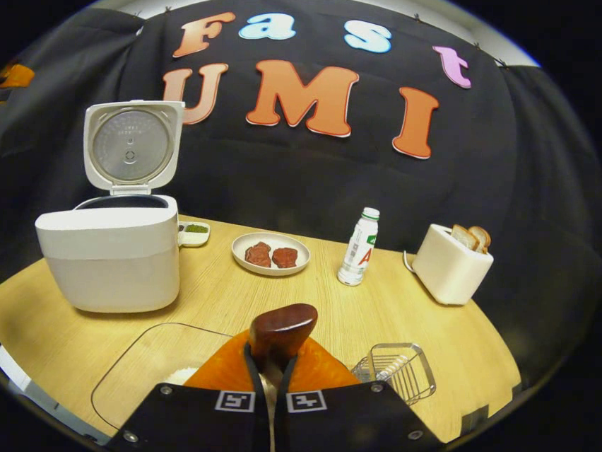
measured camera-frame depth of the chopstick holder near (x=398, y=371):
24.5 centimeters
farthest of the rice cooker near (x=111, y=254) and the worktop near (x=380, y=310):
the worktop
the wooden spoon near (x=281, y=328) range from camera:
9.1 centimeters
